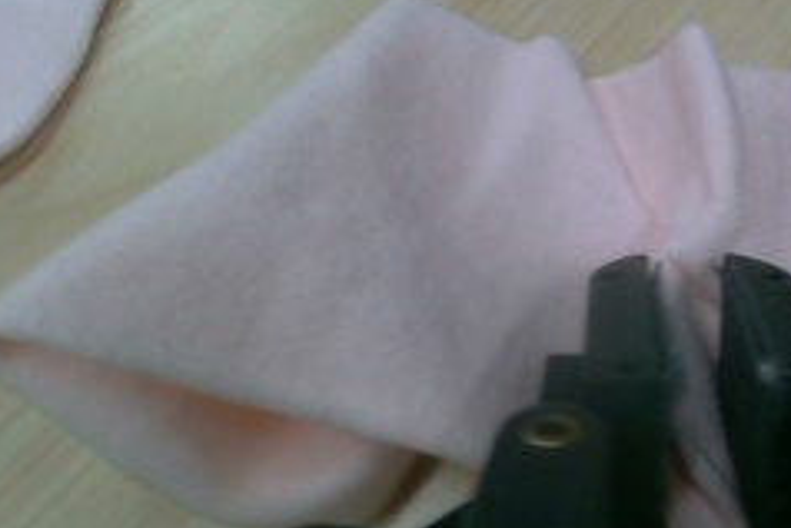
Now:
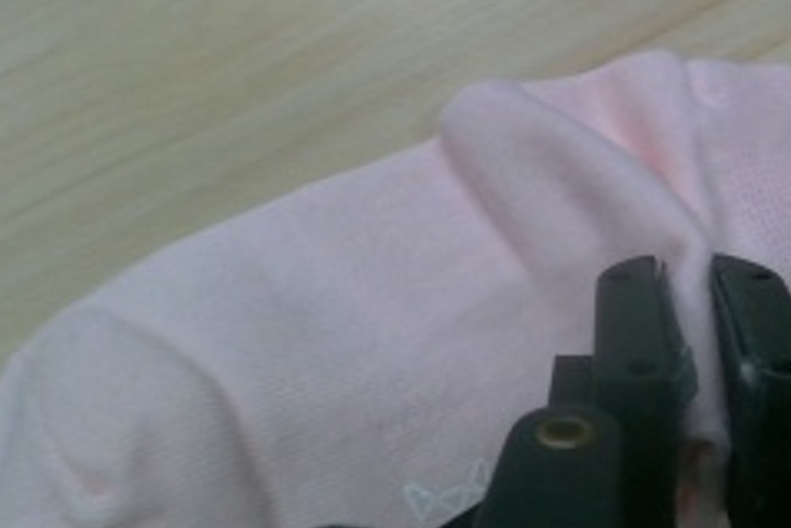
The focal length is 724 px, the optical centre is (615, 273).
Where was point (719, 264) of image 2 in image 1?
moved
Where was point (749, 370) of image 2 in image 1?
on the gripper
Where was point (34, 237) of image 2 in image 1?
out of view
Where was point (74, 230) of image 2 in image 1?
out of view
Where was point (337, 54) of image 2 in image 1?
out of view
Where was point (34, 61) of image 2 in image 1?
out of view
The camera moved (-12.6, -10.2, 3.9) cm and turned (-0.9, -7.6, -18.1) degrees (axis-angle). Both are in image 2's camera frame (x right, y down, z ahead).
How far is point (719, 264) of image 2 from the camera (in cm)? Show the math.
Match in image 1: it moved, so can't triangulate
Depth ~ 9.7 cm
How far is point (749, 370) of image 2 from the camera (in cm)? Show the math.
Match in image 1: it moves with the camera, so can't triangulate
Depth ~ 7.7 cm
